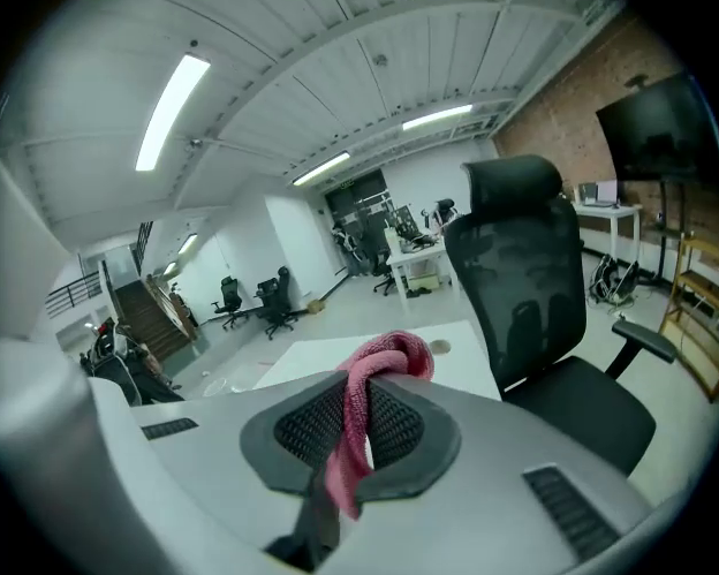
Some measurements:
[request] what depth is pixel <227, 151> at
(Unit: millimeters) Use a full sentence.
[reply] The estimated depth of pixel <227, 151> from the camera is 1727 millimeters.
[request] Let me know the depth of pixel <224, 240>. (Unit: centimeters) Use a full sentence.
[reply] Measured from the camera, pixel <224, 240> is 342.4 centimeters away.
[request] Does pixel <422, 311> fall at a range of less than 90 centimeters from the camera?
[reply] nope
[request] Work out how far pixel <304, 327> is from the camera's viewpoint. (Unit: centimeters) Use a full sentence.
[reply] The distance between the lens and pixel <304, 327> is 279.1 centimeters.
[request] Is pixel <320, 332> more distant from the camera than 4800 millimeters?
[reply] nope
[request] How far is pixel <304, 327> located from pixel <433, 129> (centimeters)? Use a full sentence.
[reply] Between pixel <304, 327> and pixel <433, 129>, the distance is 479.2 centimeters.
